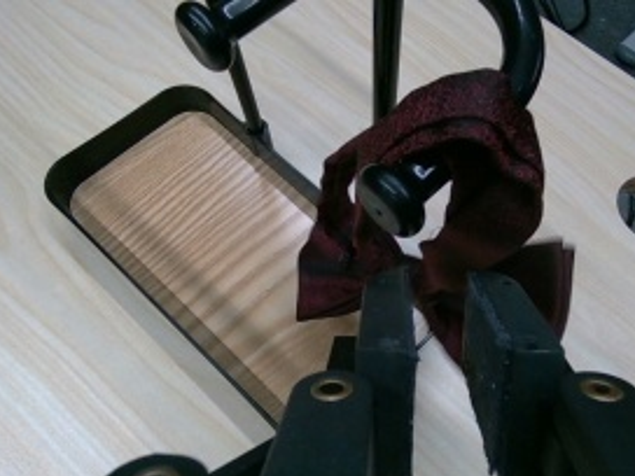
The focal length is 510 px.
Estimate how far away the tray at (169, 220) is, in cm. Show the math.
Actual span: about 10.3 cm
Edges: (155, 304), (292, 168)
Span in pixels = sqrt((292 - 155)^2 + (304 - 168)^2) = 193 px
Distance from the camera = focal length * actual span / span in pixels = 510 * 10.3 / 193 = 27.2 cm
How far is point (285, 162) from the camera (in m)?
0.28
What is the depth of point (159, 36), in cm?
33.2
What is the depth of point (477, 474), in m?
0.24
